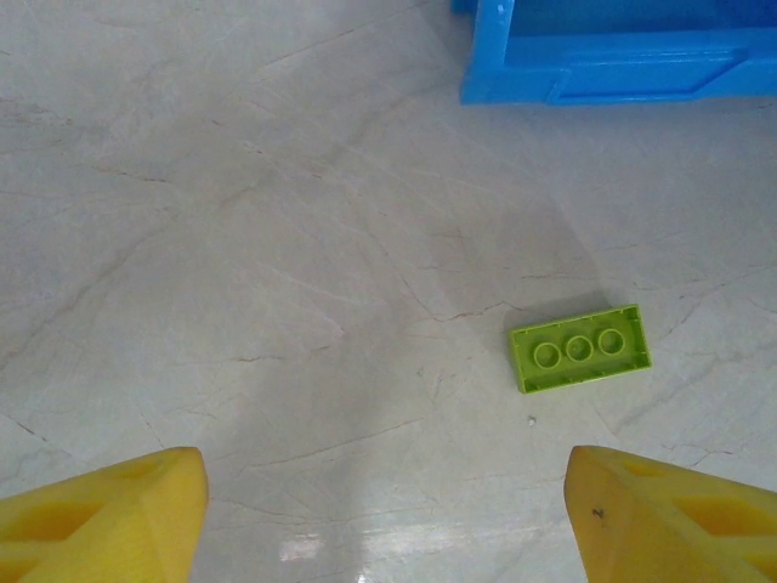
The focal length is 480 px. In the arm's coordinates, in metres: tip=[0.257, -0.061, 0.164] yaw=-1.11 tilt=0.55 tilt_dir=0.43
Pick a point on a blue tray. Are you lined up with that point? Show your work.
Blue tray: at (540, 51)
Going straight down, the gripper lands at: (377, 392)
Error right in the picture ≈ 0.067 m
Error up in the picture ≈ 0.142 m
Picture right, in the arm's axes = (cos(yaw), sin(yaw)) = (cos(-1.11), sin(-1.11)) = (0.445, -0.896)
Picture up, in the arm's axes = (-sin(yaw), cos(yaw)) = (0.896, 0.445)
Move = error right × picture right + error up × picture up = 0.067 × (0.445, -0.896) + 0.142 × (0.896, 0.445) = (0.157, 0.003) m
New position = tip + move = (0.257, -0.061) + (0.157, 0.003) = (0.414, -0.058) m
Length of the move = √(0.157² + 0.003²) = 0.157 m
Lined up (within 0.02 m)? 0.157 ≥ 0.02, so no
